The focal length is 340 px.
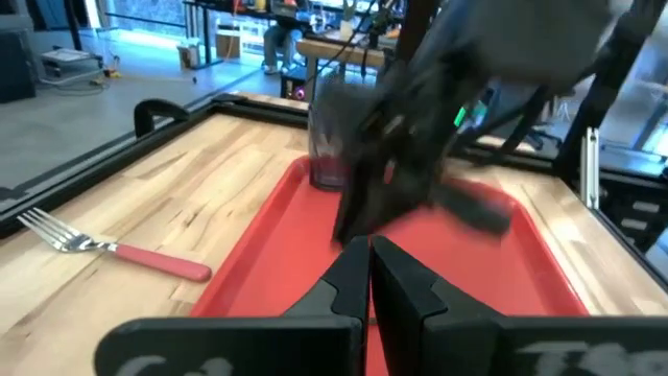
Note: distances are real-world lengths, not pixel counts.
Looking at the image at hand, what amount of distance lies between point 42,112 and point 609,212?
134.50 inches

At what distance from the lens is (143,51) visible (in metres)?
4.401

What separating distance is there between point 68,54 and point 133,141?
139.82 inches

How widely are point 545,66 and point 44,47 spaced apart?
4350 mm

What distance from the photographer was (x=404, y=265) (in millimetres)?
81

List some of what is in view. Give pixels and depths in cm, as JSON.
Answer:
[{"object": "fork", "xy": [110, 248], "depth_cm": 33.5}]

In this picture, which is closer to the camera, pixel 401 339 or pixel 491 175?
pixel 401 339

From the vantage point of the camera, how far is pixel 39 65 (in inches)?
114.54

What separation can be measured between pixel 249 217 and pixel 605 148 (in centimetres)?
420.8

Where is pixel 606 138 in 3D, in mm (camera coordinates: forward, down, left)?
(3552, -567, -2863)

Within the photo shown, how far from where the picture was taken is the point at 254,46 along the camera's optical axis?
4226mm

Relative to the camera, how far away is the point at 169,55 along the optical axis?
4.448 m

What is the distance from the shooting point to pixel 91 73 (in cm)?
318.1

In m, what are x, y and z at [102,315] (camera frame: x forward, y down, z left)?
(0.276, 0.103, 0.194)

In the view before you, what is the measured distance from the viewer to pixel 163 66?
406.3cm

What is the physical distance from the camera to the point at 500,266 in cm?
40.4

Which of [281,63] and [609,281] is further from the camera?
[281,63]

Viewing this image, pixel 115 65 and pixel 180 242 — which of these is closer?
pixel 180 242
